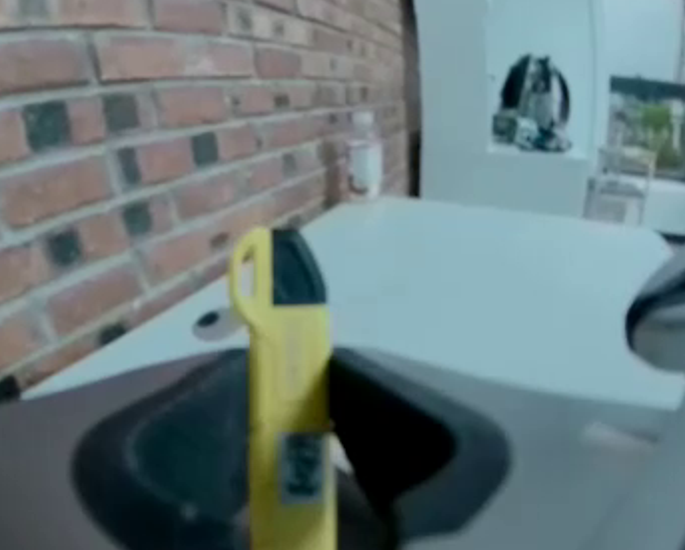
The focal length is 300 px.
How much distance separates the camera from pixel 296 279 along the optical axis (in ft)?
0.345

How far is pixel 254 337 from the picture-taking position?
10.1 cm

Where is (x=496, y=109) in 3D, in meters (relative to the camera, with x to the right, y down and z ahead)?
(0.787, -0.761, 1.287)

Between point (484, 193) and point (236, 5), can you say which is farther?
point (484, 193)

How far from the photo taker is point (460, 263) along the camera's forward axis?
401mm

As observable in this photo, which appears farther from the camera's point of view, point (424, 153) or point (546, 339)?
point (424, 153)

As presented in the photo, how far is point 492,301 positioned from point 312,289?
0.938 ft

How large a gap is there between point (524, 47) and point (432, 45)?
1.263m

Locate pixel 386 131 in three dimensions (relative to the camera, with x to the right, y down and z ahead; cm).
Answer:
(14.9, -43.6, 86.6)

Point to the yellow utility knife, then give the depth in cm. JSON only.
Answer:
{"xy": [288, 429], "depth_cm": 10.5}

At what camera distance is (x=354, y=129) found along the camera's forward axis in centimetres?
54.2

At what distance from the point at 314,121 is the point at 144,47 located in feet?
1.151

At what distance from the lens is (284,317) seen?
0.103m

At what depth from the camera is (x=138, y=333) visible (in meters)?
0.287

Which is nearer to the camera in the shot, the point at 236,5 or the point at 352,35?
the point at 236,5

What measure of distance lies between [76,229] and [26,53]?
170 millimetres

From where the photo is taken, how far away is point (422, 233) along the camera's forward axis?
483mm

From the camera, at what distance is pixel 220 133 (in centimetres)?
33.6
